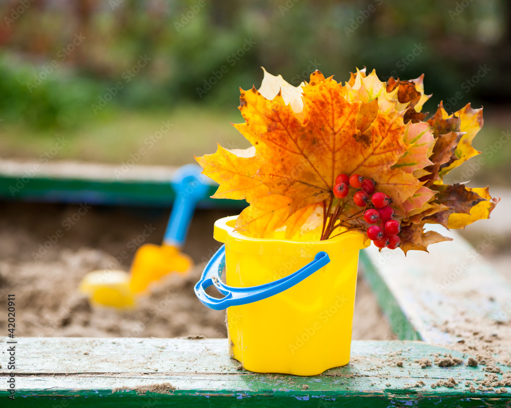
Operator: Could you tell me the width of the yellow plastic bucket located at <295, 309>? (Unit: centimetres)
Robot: 13.7
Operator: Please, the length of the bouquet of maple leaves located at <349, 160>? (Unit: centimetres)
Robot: 28.0
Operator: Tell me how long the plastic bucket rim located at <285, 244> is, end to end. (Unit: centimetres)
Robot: 14.0
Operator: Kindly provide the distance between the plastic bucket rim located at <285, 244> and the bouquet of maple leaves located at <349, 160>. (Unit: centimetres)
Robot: 9.7
